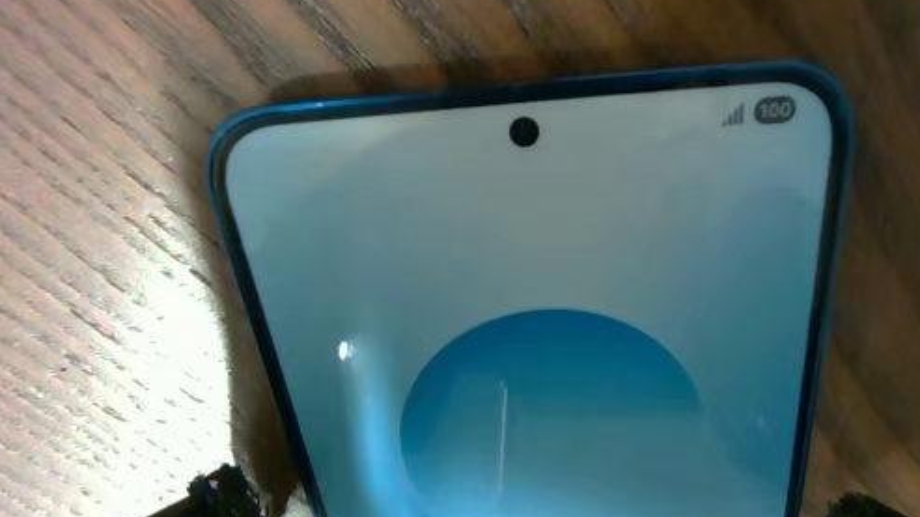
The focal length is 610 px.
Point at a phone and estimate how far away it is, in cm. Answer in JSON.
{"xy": [534, 254], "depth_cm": 8.0}
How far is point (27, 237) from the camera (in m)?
0.079
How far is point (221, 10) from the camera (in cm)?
6.8
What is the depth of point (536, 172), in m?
0.076
